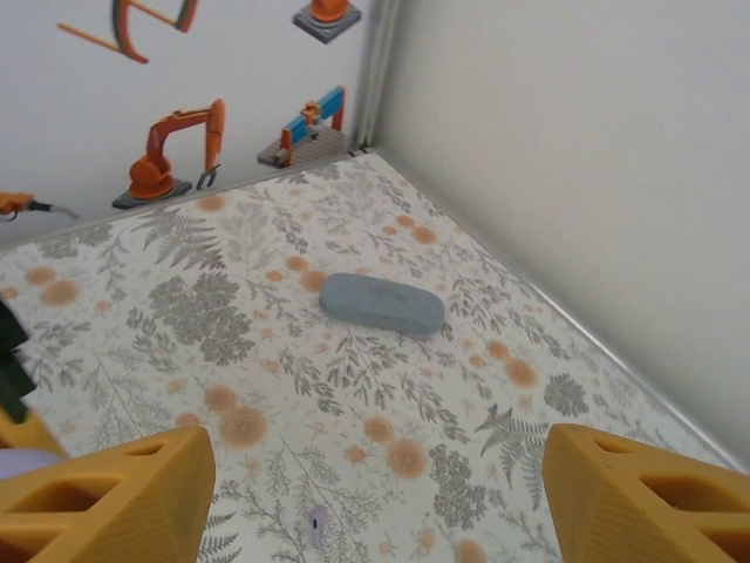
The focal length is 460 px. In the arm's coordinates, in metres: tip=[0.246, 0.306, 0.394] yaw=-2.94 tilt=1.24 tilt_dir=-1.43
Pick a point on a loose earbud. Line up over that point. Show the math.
Loose earbud: at (316, 524)
Going straight down, the gripper lands: below the image
Gap right in the image ≈ 0.009 m
Gap up in the image ≈ 0.095 m
Image right, in the arm's axes = (cos(yaw), sin(yaw)) = (cos(-2.94), sin(-2.94)) = (-0.980, -0.200)
Image up, in the arm's axes = (-sin(yaw), cos(yaw)) = (0.200, -0.980)
Move = gap right * image right + gap up * image up = 0.009 * (-0.980, -0.200) + 0.095 * (0.200, -0.980) = (0.010, -0.095) m
Target = tip + move = (0.246, 0.306) + (0.010, -0.095) = (0.256, 0.211) m
Length of the move = sqrt(0.010^2 + (-0.095)^2) = 0.096 m
Lined up already (within 0.02 m)? 0.096 >= 0.02, so no
